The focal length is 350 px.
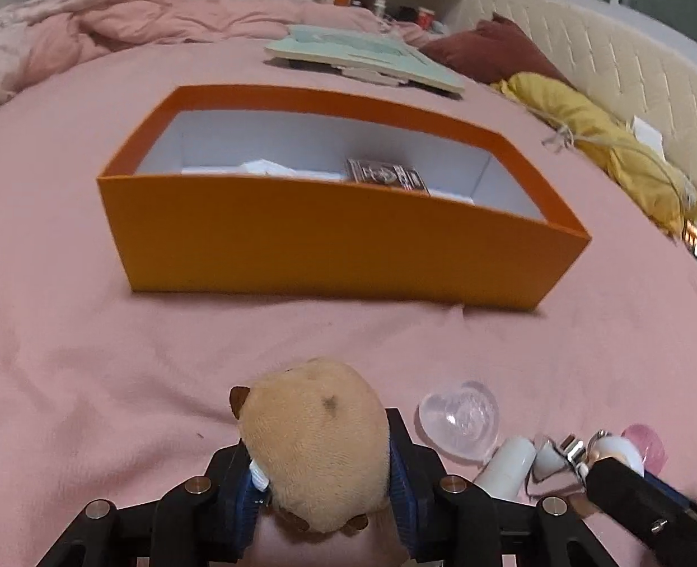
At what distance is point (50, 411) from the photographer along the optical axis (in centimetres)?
9.2

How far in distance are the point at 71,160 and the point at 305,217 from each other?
263 millimetres

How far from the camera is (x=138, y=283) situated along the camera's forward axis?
0.465 ft

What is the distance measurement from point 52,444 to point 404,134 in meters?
0.271

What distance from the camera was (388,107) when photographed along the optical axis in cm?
21.7

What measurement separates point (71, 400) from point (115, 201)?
0.268 ft

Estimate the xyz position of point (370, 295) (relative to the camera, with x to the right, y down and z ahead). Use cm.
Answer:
(1.1, 0.6, 16.9)

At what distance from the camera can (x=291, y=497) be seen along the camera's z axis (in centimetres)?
7.4

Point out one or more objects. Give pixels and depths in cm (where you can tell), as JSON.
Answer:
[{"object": "yellow cloth", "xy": [600, 135]}, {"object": "white tube", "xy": [508, 468], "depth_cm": 10.9}, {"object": "open orange box", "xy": [326, 241], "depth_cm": 14.0}, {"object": "dark card box", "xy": [384, 174], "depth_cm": 22.6}, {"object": "tan plush toy", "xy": [317, 440], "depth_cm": 8.0}, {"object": "pale green book", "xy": [365, 56], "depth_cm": 55.9}]

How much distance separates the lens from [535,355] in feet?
0.559

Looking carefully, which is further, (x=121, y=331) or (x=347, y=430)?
(x=121, y=331)

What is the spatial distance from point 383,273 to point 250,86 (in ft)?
0.497

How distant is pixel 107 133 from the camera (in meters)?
0.262

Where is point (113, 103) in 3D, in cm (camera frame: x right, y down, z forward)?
(-29.1, -24.6, 32.5)

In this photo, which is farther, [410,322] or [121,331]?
[410,322]

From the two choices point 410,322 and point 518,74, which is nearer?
point 410,322

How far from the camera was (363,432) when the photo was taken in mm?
86

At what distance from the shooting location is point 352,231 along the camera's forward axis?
138 mm
